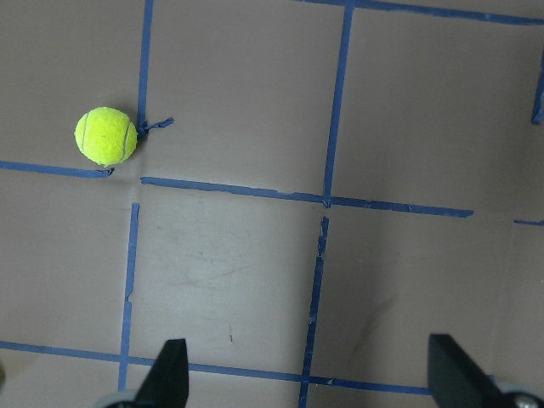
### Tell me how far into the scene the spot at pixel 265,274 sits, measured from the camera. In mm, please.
About 506mm.

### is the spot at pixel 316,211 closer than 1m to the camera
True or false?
true

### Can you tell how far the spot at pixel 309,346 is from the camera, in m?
Maybe 0.515m.

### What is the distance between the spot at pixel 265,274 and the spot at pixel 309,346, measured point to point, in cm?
It's about 11.3cm.

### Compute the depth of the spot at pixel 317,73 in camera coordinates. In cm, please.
The spot at pixel 317,73 sits about 47.9cm away.

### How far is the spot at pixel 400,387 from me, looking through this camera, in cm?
52.0cm.

